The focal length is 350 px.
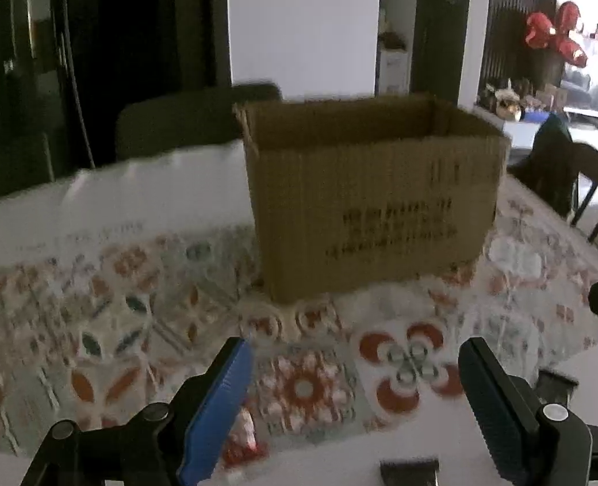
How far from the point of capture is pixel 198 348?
0.297 meters

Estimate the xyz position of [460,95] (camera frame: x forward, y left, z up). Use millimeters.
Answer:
(2446, -1252, 1206)

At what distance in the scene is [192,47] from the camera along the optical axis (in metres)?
1.303

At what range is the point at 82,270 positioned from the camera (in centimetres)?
39.6

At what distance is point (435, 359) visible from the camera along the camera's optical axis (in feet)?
0.880

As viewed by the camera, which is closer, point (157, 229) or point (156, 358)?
point (156, 358)

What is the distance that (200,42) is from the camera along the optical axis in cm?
127.2

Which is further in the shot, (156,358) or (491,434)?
(156,358)

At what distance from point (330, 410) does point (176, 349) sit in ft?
0.484

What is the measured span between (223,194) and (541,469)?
0.509 m

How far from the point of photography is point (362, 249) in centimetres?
30.8

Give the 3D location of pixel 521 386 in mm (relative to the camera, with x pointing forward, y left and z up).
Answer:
(76, -59, -40)

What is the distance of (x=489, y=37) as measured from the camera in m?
1.946

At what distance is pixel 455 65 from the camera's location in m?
2.438

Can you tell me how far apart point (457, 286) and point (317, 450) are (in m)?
0.216

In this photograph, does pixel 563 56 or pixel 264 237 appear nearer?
pixel 264 237

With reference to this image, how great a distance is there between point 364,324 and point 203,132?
21.45 inches

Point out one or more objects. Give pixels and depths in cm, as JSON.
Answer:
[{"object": "patterned cloth", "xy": [130, 314], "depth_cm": 33.2}]
